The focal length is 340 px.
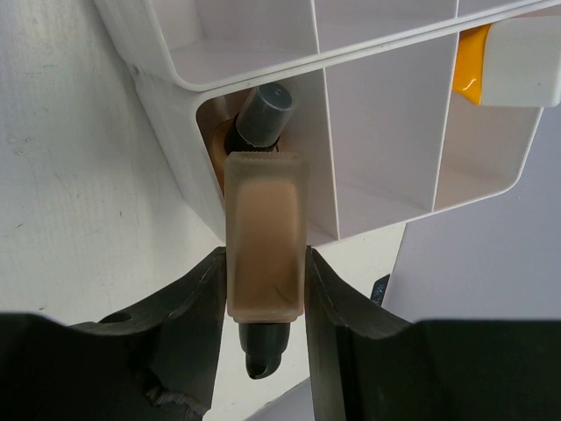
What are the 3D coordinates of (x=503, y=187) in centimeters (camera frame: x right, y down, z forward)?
(12.6, -1.6, 19.2)

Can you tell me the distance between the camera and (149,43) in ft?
0.383

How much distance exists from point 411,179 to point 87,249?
7.32 inches

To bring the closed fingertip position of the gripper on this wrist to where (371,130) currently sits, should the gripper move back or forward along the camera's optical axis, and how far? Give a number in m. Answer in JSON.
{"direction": "forward", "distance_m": 0.035}

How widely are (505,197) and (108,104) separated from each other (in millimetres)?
352

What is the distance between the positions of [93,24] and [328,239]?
0.152 metres

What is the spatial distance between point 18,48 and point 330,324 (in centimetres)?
16.8

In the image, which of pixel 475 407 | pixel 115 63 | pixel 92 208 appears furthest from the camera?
pixel 92 208

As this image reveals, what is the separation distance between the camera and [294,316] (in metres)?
0.143

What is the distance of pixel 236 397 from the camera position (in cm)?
35.6

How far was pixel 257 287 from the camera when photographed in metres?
0.138

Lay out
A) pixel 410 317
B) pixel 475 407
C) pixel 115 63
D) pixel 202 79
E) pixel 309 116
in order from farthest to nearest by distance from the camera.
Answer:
pixel 410 317, pixel 115 63, pixel 309 116, pixel 202 79, pixel 475 407

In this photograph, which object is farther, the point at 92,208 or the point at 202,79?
the point at 92,208

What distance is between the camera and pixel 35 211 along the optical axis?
171mm

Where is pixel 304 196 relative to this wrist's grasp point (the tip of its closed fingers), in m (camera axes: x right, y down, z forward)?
(0.016, -0.024, -0.013)

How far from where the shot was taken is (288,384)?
0.416 meters

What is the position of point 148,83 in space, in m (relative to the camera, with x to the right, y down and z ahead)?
(-0.057, -0.057, 0.146)

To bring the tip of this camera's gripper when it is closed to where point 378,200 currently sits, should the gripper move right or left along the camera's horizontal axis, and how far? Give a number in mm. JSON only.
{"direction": "right", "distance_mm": 63}

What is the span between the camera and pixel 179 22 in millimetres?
172

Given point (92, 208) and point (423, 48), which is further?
point (92, 208)

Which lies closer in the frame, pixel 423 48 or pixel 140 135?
pixel 423 48

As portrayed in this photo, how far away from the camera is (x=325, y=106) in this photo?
136 mm

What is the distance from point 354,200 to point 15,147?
0.568ft

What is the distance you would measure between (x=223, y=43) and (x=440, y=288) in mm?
380

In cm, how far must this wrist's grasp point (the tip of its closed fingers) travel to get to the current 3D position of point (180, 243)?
10.4

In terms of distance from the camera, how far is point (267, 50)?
134 mm

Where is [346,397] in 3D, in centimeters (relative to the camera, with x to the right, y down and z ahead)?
(1.2, 3.3, 6.2)
